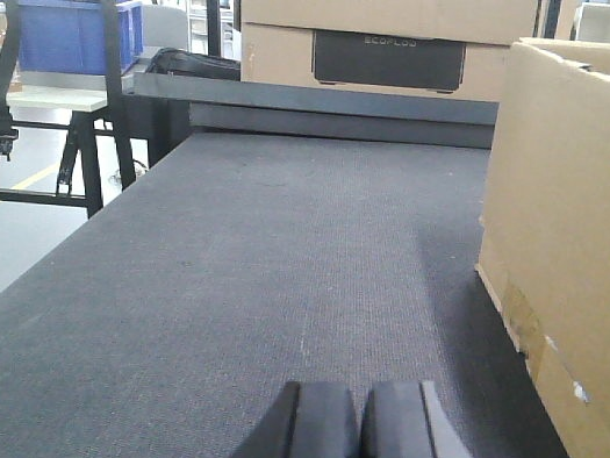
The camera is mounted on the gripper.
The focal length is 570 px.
Looking at the dark panel and the conveyor, what sits nearer the lens is the conveyor.
The longest side of the dark panel is approximately 26 centimetres.
A straight line from the conveyor to the dark panel would be 65 centimetres long.
